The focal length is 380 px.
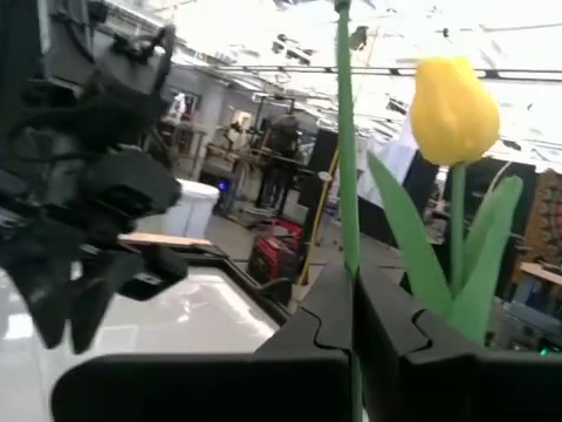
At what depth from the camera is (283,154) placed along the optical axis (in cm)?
509.6

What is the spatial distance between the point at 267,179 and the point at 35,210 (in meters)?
4.881

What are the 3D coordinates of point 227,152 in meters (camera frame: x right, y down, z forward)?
(-0.707, -0.788, 5.239)

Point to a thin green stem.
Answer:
(344, 211)

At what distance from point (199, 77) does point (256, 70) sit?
2.545 feet

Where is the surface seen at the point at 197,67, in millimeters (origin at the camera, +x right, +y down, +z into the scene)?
(-1105, -1920, 5182)

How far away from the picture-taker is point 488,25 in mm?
3638

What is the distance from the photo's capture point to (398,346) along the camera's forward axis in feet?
0.197

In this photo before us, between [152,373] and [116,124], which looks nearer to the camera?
[152,373]

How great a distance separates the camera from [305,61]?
16.596ft

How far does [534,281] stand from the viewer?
2703 millimetres

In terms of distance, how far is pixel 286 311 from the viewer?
603mm

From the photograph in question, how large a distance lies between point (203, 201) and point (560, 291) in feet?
9.354

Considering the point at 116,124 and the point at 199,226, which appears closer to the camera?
the point at 116,124

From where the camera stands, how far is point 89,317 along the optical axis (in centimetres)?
27.2

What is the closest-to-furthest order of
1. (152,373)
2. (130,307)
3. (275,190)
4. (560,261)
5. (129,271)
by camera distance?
(152,373) → (129,271) → (130,307) → (560,261) → (275,190)

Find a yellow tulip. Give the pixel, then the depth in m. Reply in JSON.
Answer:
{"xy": [452, 109], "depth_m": 0.155}

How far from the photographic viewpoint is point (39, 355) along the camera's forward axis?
0.389 m

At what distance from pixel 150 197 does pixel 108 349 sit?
0.217 metres
